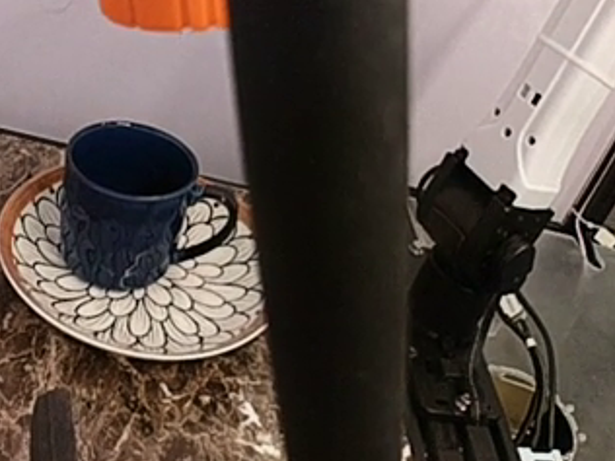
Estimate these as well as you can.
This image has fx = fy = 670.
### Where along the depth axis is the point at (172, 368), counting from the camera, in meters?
It's about 0.422 meters away.

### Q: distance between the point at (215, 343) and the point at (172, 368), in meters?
Best guess: 0.033 meters.

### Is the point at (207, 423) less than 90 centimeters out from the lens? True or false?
true

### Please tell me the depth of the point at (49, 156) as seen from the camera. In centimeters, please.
Roughly 55.5 centimeters.

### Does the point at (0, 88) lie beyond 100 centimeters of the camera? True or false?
false

